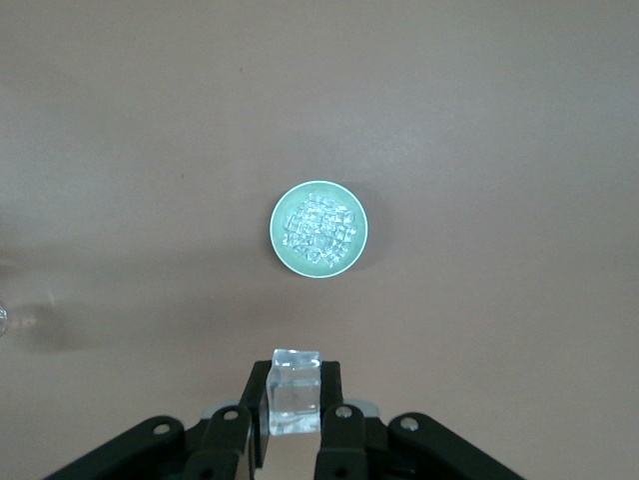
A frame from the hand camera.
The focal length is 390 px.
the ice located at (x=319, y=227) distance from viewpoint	559 millimeters
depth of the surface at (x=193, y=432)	116 millimeters
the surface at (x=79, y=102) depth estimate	557 millimeters
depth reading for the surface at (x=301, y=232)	560 millimeters
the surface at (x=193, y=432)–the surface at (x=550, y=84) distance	643 millimeters
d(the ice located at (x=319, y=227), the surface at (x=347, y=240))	44 millimeters
